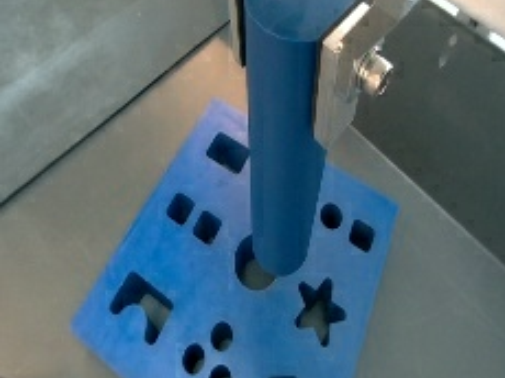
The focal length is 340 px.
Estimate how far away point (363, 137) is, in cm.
45.2
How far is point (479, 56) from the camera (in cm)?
33.1
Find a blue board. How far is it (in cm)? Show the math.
Pixel: (174, 313)
Opposite edges: (135, 225), (357, 358)
Size in pixels = sqrt((357 - 135)^2 + (358 - 225)^2) = 259 px
Real size ≈ 22.6 cm
Distance from the camera = focal length * real size / size in pixels = 340 * 22.6 / 259 = 29.7 cm
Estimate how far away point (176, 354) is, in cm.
28.7
